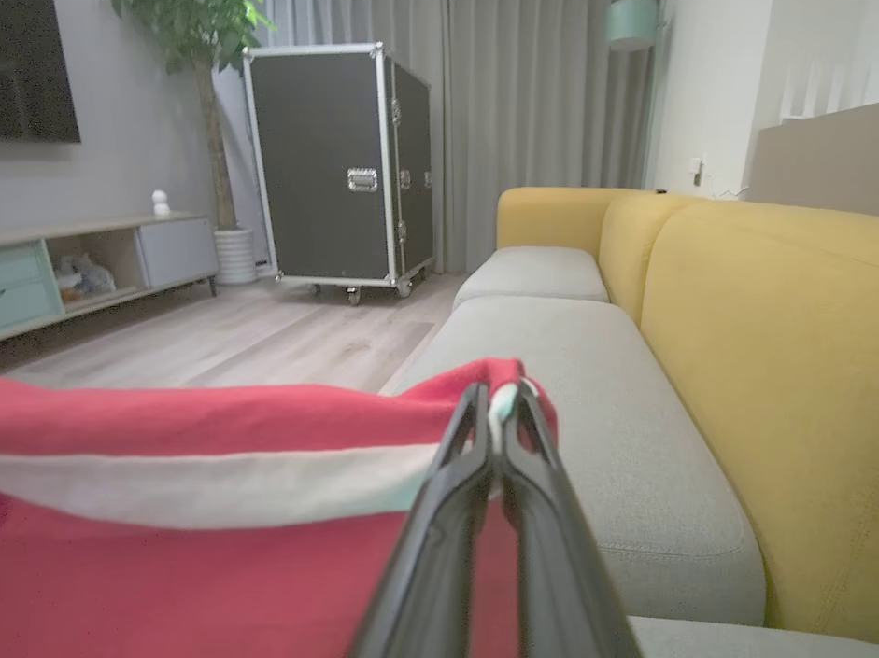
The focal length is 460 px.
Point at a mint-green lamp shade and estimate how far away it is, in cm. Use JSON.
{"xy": [634, 10], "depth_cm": 242.3}
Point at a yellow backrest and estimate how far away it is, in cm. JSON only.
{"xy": [867, 339], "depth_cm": 44.5}
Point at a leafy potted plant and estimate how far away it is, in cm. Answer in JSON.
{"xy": [203, 20], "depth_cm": 247.6}
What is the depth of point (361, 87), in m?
2.19
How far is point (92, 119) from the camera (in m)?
2.23
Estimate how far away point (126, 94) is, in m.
2.39
